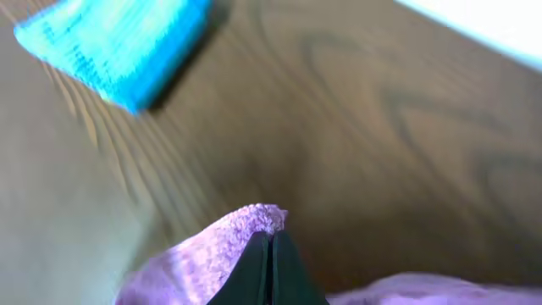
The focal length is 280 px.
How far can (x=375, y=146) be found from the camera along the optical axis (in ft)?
0.802

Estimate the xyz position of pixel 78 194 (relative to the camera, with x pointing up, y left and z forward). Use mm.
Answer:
(-47, 209, 299)

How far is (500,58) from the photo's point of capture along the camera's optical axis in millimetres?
245

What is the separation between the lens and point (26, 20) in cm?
42.3

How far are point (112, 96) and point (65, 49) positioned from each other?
0.071m

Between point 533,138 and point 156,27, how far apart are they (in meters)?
0.363

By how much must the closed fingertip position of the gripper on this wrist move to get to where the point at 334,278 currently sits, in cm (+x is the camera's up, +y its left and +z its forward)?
(-6.6, -5.3, 12.4)

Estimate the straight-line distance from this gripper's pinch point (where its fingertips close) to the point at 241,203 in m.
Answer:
0.163

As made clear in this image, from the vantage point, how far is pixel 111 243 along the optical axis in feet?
0.891

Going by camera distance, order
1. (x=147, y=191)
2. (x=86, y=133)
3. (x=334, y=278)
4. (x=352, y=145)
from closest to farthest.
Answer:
(x=334, y=278)
(x=352, y=145)
(x=147, y=191)
(x=86, y=133)

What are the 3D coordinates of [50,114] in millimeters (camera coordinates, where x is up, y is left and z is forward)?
(47, 279, 348)

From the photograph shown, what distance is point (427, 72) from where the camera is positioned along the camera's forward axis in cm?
25.5

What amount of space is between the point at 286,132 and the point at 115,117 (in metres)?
0.207

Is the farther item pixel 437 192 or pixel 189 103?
pixel 189 103

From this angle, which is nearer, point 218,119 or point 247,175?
point 247,175

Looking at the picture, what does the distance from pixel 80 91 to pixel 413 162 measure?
1.291 feet

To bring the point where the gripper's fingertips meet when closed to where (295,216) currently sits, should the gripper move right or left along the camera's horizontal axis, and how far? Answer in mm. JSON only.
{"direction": "right", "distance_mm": 24}

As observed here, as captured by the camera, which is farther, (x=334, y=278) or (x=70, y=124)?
(x=70, y=124)

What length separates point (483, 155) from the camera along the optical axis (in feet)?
0.731

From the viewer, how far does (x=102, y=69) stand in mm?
280

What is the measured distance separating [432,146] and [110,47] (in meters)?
0.329

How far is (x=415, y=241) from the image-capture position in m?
0.214

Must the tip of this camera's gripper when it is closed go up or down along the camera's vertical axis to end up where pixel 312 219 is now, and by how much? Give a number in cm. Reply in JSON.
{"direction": "down", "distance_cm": 2.3}

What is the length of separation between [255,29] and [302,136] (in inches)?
5.78

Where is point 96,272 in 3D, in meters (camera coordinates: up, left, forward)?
(-0.118, 0.168, 0.265)

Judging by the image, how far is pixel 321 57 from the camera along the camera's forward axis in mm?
286

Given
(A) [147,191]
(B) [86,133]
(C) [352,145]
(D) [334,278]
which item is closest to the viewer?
(D) [334,278]
